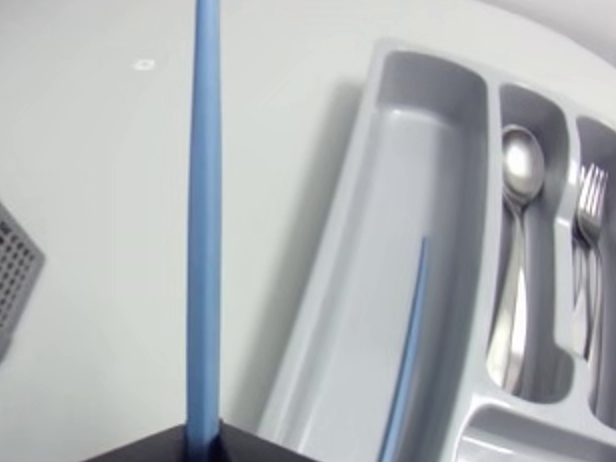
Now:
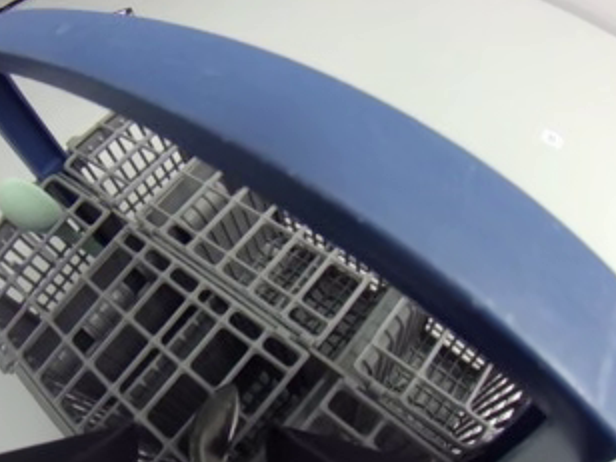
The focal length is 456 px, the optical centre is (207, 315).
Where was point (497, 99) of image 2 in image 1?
[104, 55]
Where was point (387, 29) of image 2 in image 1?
[35, 37]
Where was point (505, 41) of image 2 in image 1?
[132, 7]
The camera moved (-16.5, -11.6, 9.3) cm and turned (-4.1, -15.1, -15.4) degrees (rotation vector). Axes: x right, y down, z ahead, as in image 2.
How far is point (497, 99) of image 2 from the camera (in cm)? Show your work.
In image 1: (104, 55)
Lens distortion: too large to triangulate
Depth: about 29.1 cm
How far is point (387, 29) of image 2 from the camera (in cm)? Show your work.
In image 1: (35, 37)
Lens distortion: too large to triangulate
Depth: about 35.6 cm
